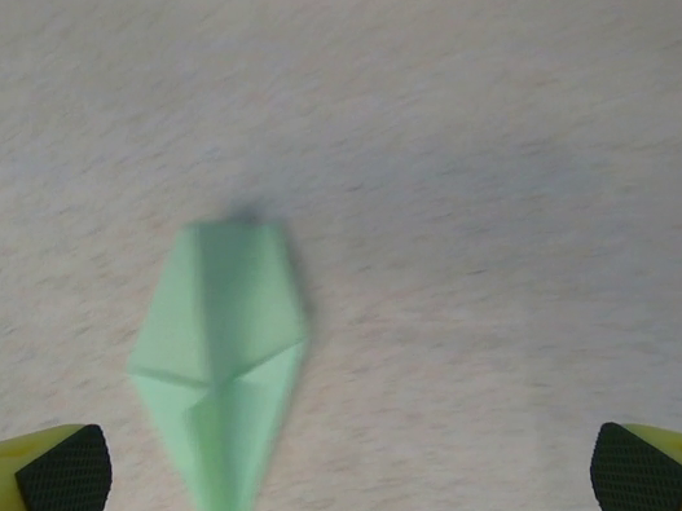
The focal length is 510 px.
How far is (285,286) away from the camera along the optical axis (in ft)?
1.100

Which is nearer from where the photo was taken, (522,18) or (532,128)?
(532,128)

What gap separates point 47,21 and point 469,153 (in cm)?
36.3

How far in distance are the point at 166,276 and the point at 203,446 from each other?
11.3 cm

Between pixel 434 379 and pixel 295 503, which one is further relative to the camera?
pixel 434 379

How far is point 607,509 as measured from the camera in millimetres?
89

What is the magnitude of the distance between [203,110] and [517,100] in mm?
242

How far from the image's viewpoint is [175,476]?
0.291 meters

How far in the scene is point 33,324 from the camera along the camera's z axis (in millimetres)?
324

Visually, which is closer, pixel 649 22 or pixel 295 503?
pixel 295 503

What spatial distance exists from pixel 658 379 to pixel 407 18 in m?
0.331

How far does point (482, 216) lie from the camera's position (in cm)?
35.6

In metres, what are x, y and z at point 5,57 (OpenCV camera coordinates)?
(-0.270, -0.159, 0.407)

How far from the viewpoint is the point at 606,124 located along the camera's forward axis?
38.7 centimetres

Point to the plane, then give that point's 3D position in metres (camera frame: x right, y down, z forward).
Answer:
[223,374], at (-0.073, 0.074, 0.313)

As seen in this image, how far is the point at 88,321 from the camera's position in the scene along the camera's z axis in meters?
0.325

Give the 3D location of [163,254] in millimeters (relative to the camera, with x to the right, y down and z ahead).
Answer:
(-120, -1, 343)

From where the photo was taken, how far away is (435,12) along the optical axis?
0.428 m
